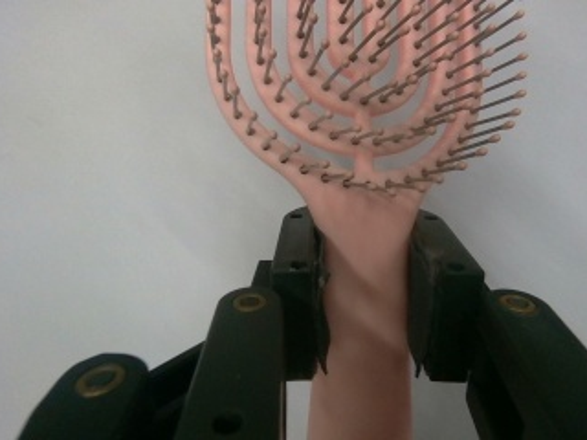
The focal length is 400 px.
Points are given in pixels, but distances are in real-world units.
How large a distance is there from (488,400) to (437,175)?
43 millimetres

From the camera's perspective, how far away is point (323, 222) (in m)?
0.087

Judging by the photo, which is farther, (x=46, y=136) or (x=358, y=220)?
(x=46, y=136)

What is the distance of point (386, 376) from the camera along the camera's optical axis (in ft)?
0.289

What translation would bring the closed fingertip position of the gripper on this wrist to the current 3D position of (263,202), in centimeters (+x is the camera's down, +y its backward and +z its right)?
(-1.3, -5.2, -2.8)

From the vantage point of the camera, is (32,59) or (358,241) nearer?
(358,241)

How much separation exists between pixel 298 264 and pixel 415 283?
0.026 m

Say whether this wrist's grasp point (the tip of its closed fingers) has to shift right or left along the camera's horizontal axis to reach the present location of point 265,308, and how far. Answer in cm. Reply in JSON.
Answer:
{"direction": "left", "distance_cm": 2.1}

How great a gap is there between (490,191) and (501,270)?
0.032 metres

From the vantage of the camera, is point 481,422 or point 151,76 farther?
point 151,76

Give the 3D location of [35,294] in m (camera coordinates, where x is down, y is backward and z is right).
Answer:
(0.029, -0.159, -0.098)

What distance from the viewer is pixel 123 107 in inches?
7.11

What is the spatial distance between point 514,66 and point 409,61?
12.8cm

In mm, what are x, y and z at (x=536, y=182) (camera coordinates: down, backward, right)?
(-15, -156, 100)

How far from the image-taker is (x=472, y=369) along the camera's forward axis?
72 millimetres

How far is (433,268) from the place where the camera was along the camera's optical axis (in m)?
0.072

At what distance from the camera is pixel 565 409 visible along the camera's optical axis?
1.76 inches

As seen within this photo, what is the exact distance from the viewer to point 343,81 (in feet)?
0.262

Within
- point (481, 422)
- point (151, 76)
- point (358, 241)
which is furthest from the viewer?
point (151, 76)

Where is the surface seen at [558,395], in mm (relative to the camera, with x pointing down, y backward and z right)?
(22, -47, 33)

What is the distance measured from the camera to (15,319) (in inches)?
6.17

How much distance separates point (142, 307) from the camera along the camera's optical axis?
6.08 inches

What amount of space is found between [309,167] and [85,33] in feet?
0.554

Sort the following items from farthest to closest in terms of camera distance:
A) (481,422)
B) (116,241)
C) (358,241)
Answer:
(116,241), (358,241), (481,422)

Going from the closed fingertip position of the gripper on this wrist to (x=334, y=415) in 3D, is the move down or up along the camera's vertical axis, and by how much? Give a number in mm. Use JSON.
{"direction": "down", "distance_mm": 38}

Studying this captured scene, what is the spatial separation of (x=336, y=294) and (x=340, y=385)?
0.068 ft

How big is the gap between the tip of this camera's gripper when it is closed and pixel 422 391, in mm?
63
